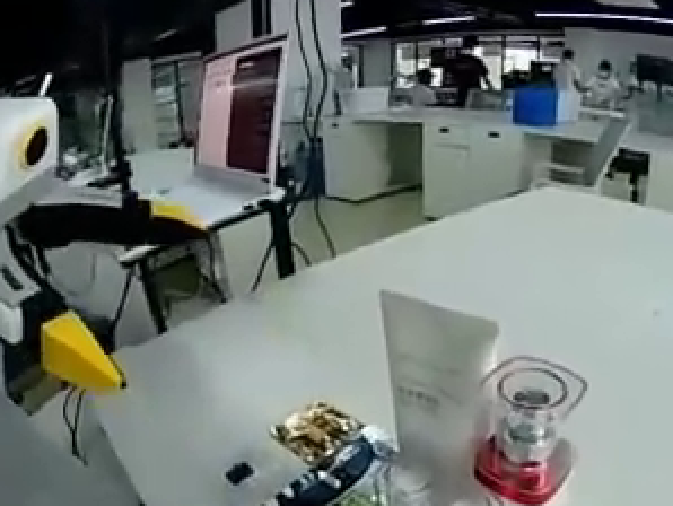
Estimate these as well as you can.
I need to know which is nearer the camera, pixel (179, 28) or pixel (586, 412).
Pixel (586, 412)

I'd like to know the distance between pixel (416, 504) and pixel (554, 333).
38.1 cm

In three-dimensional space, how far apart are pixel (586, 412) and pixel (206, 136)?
78.9 cm

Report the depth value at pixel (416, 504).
17.6 cm

